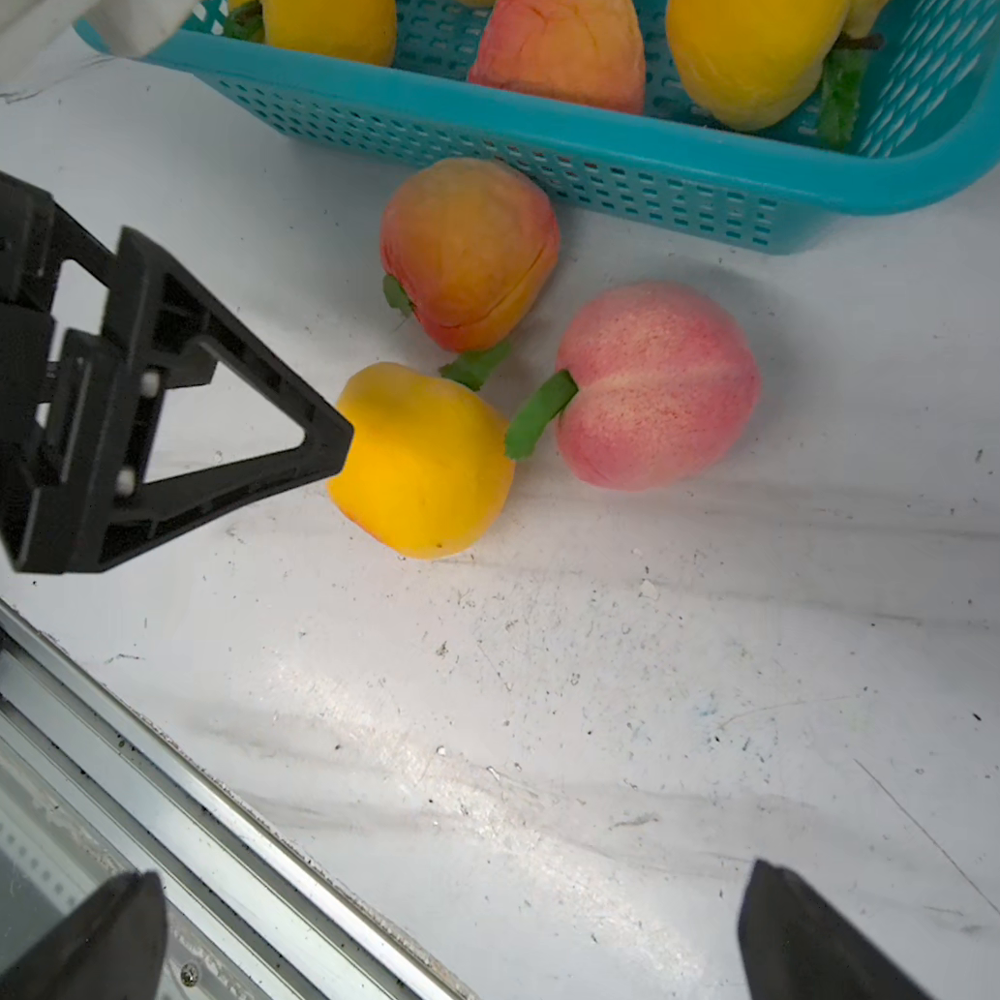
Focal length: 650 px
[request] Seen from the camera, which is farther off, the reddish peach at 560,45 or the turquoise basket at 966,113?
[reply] reddish peach
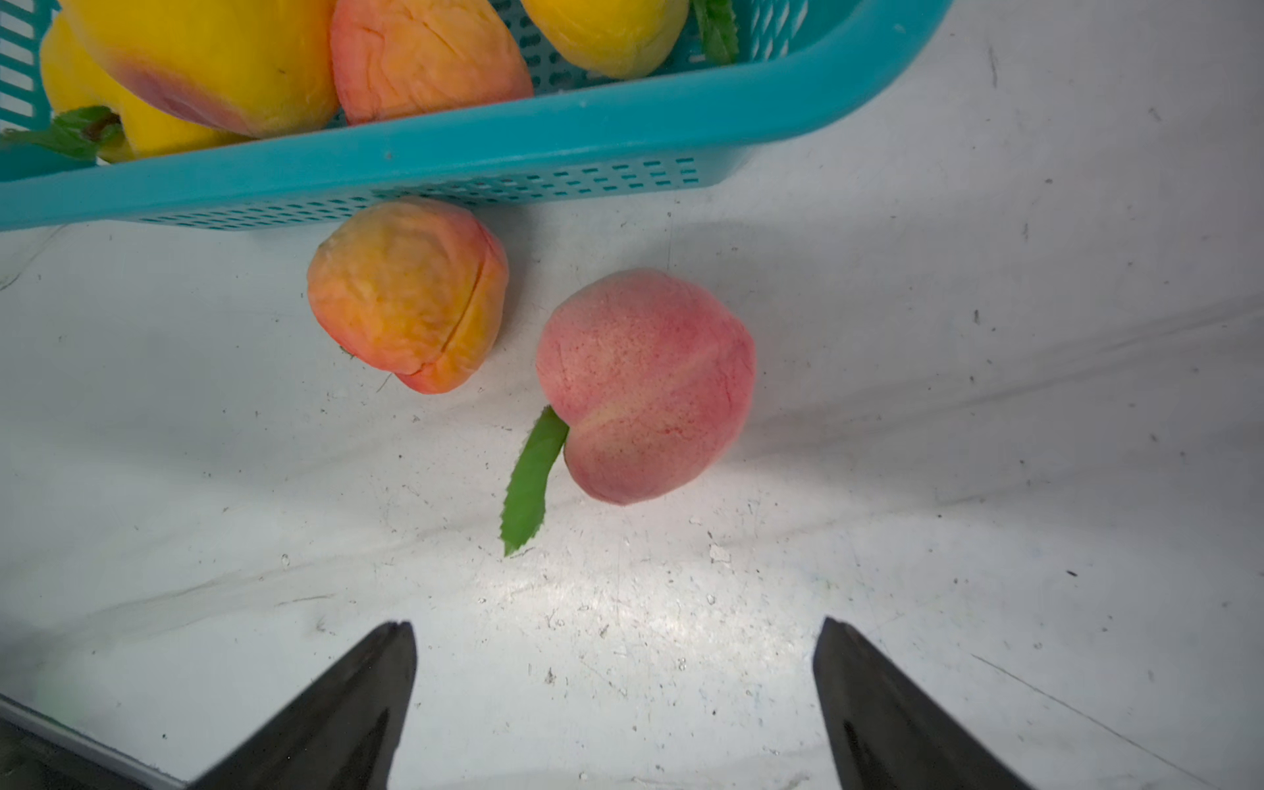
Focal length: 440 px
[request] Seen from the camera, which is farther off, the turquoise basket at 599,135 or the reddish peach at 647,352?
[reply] reddish peach
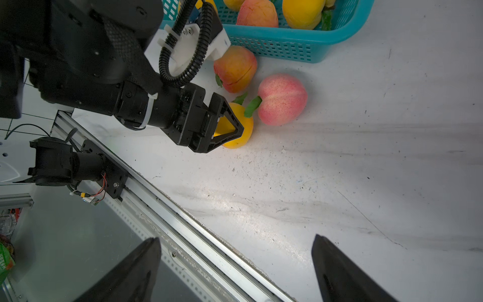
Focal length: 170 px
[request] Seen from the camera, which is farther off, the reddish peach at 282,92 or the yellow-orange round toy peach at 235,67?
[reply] yellow-orange round toy peach
